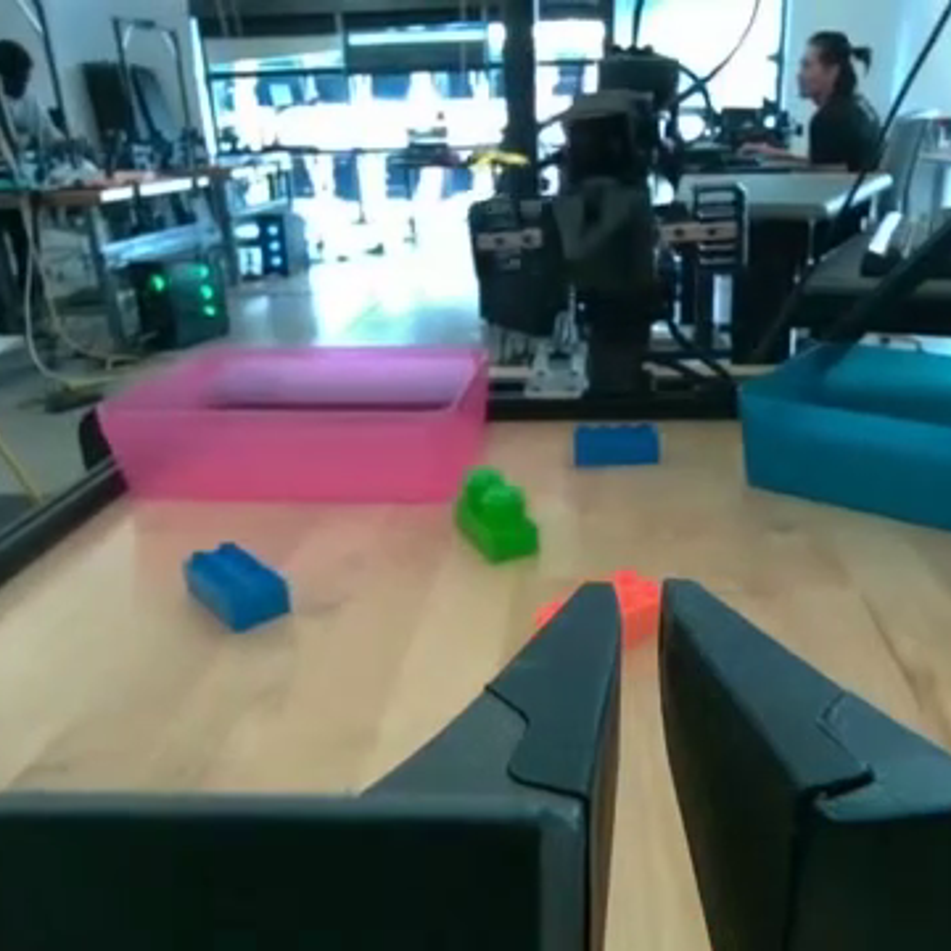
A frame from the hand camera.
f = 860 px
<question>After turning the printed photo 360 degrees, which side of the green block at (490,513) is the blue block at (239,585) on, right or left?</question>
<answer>Left</answer>
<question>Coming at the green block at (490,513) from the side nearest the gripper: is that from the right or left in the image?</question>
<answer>Right</answer>
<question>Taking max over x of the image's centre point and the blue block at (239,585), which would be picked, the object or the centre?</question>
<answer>The centre</answer>
